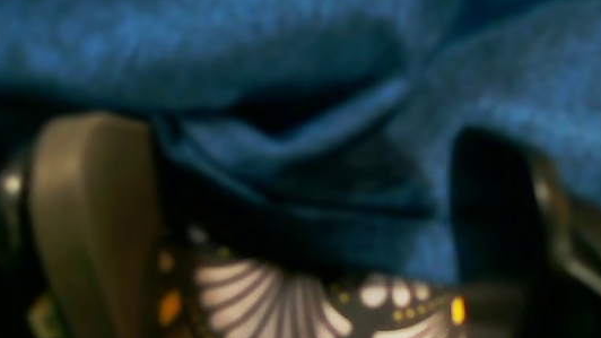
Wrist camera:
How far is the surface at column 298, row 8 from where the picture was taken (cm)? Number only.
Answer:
11.4
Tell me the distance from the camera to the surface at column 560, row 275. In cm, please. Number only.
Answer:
7.8
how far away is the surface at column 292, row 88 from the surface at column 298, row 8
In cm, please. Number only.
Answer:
1.5
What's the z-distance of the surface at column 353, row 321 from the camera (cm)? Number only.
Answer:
12.4
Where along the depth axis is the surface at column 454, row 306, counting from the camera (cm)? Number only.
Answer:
12.8
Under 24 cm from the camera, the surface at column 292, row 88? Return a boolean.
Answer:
true
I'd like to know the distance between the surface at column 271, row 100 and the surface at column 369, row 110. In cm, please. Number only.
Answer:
1.9
